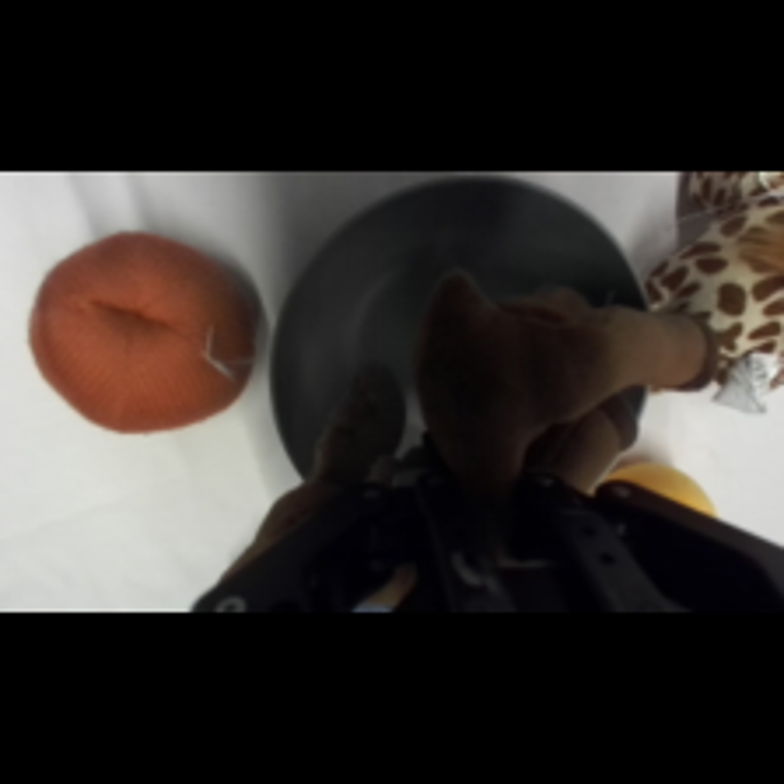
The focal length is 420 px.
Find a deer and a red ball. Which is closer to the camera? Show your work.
Deer: at (526, 376), depth ≈ 12.0 cm
Red ball: at (145, 330), depth ≈ 16.6 cm
Depths: 12.0 < 16.6
Closer: deer
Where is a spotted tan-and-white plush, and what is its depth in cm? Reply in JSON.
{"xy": [733, 264], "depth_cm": 18.8}
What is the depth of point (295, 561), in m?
0.087
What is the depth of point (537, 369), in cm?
12.0
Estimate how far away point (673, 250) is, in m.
0.240
